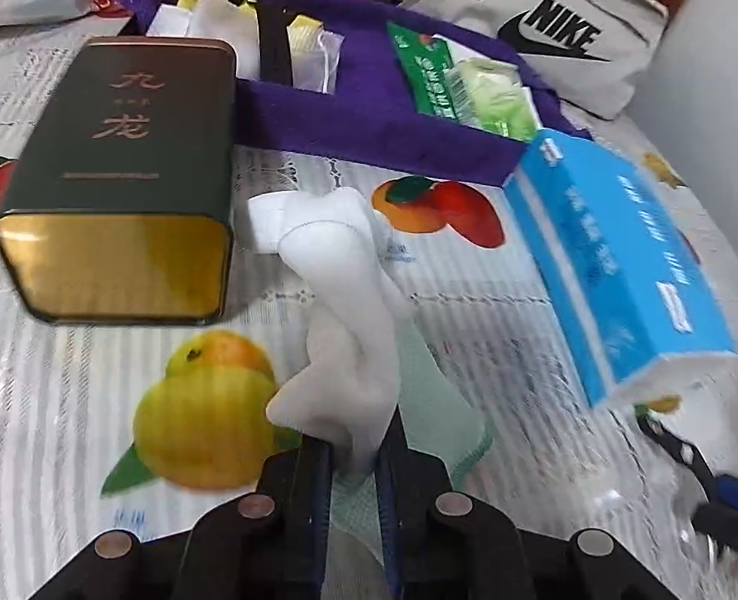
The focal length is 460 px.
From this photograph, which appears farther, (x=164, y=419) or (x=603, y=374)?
(x=603, y=374)

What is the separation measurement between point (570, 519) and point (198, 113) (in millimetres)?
218

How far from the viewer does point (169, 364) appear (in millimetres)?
157

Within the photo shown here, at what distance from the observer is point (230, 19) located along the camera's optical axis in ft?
0.827

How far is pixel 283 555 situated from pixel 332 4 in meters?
0.416

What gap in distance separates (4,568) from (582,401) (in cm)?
25.3

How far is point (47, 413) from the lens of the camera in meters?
0.129

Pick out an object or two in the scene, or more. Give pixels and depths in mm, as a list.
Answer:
- glossy dark tin (125,166): 123 mm
- white sock (339,302): 110 mm

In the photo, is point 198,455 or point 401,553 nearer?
point 401,553

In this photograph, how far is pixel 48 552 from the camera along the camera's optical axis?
103 millimetres

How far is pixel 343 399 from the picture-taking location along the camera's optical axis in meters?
0.098

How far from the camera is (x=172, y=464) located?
5.36 inches

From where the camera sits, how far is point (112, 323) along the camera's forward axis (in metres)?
0.158

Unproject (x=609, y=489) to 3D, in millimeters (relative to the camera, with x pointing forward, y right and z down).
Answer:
(182, 113, 88)

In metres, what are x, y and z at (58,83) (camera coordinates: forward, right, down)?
(0.139, -0.123, -0.087)

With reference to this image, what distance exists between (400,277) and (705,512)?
0.633 feet

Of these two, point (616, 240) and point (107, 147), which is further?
point (616, 240)

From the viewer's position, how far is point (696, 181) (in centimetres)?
56.6
